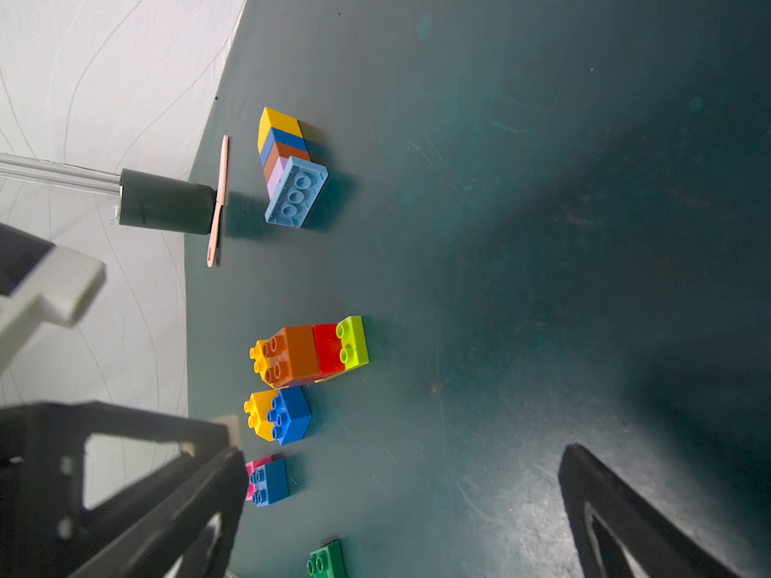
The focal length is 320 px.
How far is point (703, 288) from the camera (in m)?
0.10
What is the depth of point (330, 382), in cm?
24.7
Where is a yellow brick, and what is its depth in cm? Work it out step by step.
Pixel: (274, 119)
Edge pixels: (258, 131), (295, 118)
Span in pixels = √((295 - 258)² + (131 - 118)²) = 39 px
Physical span ≈ 3.6 cm
Depth = focal length · physical span / span in pixels = 320 · 3.6 / 39 = 29.5 cm
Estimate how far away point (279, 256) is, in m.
0.32
